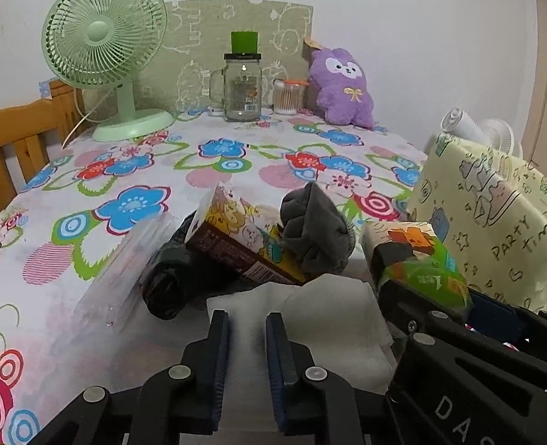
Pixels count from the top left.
The distance between the lens and the spot at pixel (x=301, y=37) is 579mm.
Taking depth into account, the white cloth seen at (x=313, y=316) and the flowered tablecloth seen at (x=133, y=202) are 232mm apart.
Taking depth into account, the green fan seen at (x=104, y=48) and the purple plush seen at (x=345, y=89) are 474mm apart.
From the lens, the green fan seen at (x=104, y=48) is about 316mm away.
The camera's distance to the cotton-swab cup seen at (x=286, y=97) comes out to 585mm.
The flowered tablecloth seen at (x=133, y=202) lies at roughly 270mm from the camera.
The white cloth seen at (x=313, y=316) appears at a camera distance of 124mm.
Along the camera's viewing axis, the purple plush seen at (x=345, y=89) is 548mm out.
